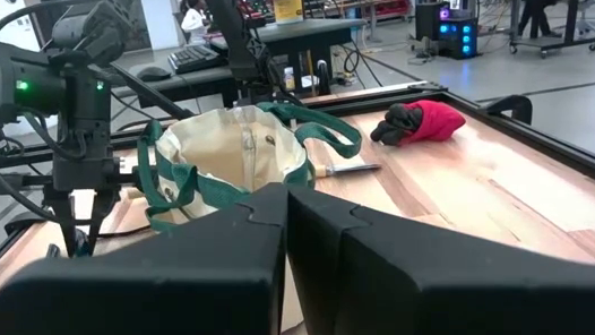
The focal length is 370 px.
<question>longest dimension the red-and-black glove
Measure in millimetres. Spell it out.</question>
<answer>One hundred twenty-nine millimetres</answer>
<question>Not the length, the width: how wide is the red-and-black glove? Measure in millimetres. Spell it out.</question>
<answer>Fifty-seven millimetres</answer>
